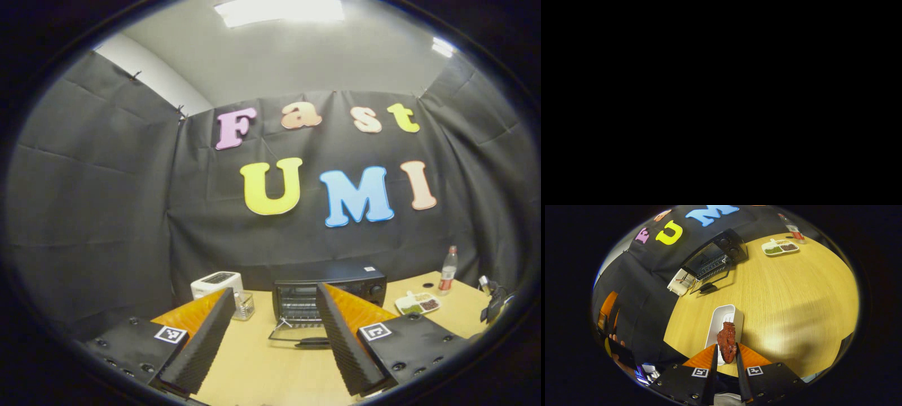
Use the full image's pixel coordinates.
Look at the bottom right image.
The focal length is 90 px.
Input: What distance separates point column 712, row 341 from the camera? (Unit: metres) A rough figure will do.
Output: 0.21 m.
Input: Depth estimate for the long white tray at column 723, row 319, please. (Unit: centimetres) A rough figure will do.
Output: 25 cm.
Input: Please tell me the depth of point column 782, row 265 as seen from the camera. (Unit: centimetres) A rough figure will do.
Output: 21 cm.
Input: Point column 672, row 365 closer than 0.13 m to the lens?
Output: Yes.
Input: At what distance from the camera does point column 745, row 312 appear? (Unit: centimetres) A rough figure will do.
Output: 23 cm.
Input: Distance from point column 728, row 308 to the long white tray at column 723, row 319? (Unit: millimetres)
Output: 44 mm.
